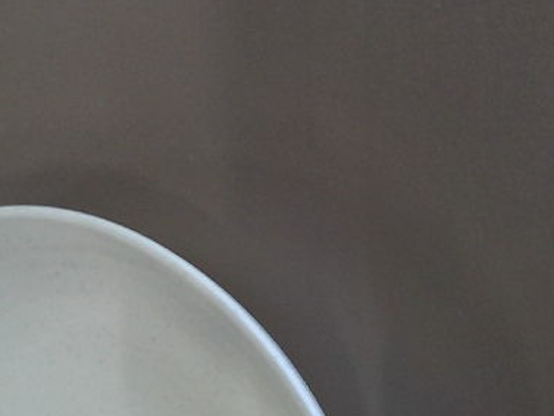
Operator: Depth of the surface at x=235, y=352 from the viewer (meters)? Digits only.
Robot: 0.177
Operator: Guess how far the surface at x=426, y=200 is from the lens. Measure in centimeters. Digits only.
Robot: 16.1
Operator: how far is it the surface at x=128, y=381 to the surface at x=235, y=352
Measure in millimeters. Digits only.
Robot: 38
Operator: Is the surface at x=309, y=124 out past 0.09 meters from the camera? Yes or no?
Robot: Yes.
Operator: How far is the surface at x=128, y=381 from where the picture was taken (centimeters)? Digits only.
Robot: 19.4
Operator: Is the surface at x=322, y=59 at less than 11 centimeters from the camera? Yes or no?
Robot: No.
